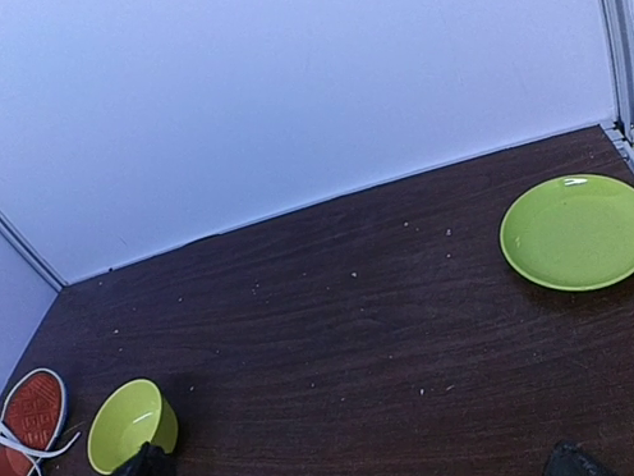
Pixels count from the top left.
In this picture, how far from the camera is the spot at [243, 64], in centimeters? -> about 51.6 cm
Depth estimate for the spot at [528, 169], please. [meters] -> about 0.455 m
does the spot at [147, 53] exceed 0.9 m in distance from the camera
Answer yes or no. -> no
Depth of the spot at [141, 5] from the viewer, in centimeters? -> about 48.0 cm
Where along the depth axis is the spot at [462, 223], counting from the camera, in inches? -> about 17.6 in
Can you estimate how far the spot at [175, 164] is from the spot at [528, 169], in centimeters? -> about 49.9 cm
